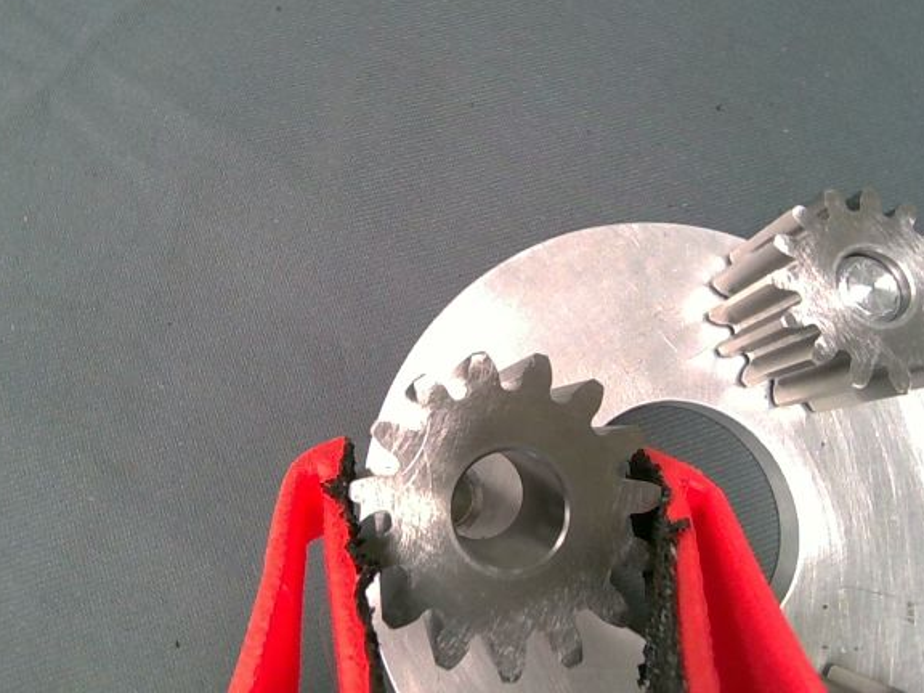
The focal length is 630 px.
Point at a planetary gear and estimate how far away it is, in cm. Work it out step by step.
Location: (501, 533)
Opposite edges: (469, 357), (541, 630)
Apparent size = sqrt((541 - 469)^2 + (630 - 357)^2) = 282 px
True size ≈ 3.6 cm
Depth = focal length * true size / apparent size = 630 * 3.6 / 282 = 8.0 cm
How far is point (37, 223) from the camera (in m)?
0.148
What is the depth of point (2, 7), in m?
0.163
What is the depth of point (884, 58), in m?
0.177
